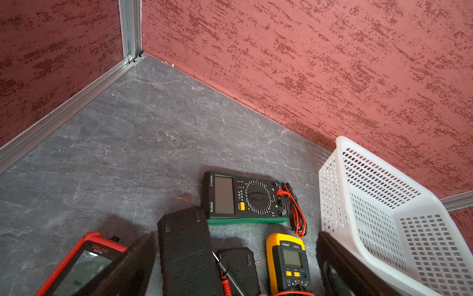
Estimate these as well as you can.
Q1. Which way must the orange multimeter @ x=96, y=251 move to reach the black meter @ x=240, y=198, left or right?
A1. right

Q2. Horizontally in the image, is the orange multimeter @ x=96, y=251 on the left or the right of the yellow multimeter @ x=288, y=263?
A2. left

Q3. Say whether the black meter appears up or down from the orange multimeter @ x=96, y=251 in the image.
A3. up

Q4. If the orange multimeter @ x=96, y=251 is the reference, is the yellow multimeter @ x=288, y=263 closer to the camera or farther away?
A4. farther

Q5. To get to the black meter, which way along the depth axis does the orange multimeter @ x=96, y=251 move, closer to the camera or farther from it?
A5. farther

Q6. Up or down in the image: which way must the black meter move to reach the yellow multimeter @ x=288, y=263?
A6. down

